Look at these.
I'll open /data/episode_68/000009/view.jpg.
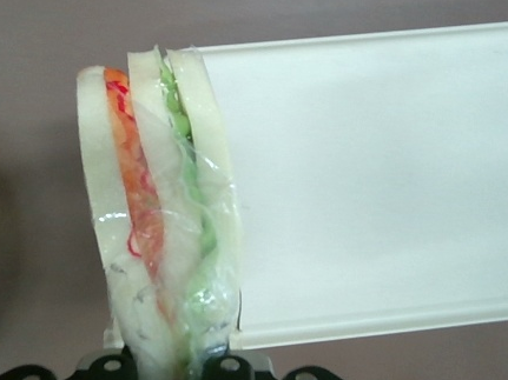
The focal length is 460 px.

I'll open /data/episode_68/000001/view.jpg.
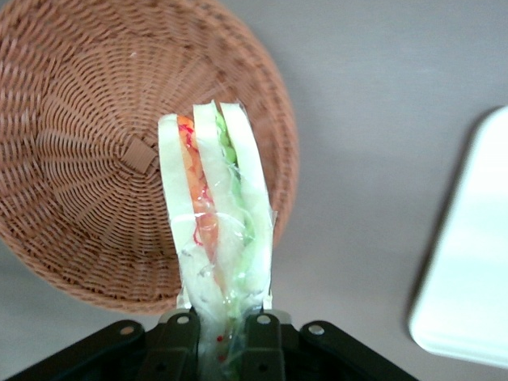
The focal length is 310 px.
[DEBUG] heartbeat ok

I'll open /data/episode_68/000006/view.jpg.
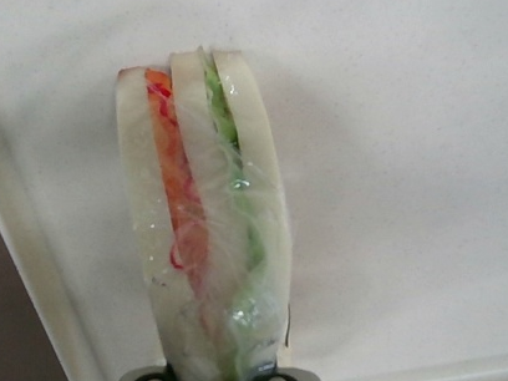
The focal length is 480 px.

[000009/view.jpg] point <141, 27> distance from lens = 34.4cm
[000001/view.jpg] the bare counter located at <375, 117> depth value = 29.5cm
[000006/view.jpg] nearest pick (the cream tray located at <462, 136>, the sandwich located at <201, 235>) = the sandwich
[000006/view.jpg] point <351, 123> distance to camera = 19.6cm
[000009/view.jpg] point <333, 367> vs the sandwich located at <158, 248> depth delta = 32.6cm
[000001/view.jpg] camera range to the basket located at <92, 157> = 30.5cm
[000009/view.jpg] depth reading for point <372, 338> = 44.5cm
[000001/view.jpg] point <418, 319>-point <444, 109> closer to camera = point <444, 109>
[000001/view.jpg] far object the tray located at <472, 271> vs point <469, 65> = the tray located at <472, 271>
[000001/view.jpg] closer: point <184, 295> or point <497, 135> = point <184, 295>
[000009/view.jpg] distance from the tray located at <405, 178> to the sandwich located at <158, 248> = 32.2cm
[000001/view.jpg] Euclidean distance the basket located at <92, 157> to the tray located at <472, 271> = 40.1cm
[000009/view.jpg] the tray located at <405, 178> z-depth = 40.4cm
